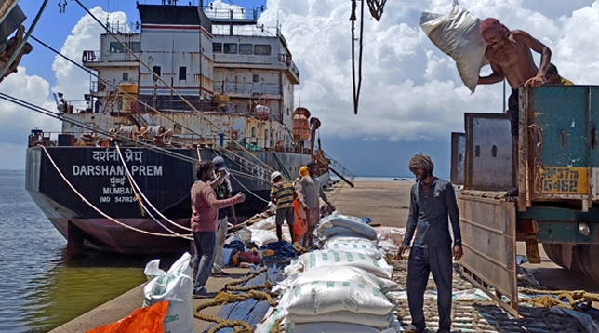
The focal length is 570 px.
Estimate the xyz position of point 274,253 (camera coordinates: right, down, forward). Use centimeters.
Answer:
(-35, 125, 828)

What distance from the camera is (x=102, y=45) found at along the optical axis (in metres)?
21.4

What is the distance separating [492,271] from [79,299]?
305 inches

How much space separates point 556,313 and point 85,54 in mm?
19852

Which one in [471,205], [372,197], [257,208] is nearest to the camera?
[471,205]

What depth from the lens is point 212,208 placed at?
597cm

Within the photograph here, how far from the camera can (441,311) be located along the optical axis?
442cm

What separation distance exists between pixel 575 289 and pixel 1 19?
6357 millimetres

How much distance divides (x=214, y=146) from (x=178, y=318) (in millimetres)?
9269

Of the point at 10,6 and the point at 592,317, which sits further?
the point at 592,317

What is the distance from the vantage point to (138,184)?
12465 mm

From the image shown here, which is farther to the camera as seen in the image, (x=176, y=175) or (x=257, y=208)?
(x=257, y=208)

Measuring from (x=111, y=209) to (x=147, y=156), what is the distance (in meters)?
1.36

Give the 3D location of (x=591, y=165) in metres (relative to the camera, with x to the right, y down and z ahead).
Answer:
(2.16, -0.01, 4.15)

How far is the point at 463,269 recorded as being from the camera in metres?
6.45

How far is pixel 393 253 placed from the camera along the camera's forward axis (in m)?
8.43

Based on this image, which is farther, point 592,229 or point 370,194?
point 370,194

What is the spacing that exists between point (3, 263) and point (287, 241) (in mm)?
9566

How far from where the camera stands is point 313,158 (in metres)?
28.8

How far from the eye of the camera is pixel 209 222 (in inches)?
236

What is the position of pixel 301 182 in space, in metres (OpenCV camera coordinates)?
(0.04, 0.25, 8.74)

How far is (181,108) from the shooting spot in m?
17.8

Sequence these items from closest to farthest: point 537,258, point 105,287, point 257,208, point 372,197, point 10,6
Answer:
1. point 10,6
2. point 537,258
3. point 105,287
4. point 257,208
5. point 372,197
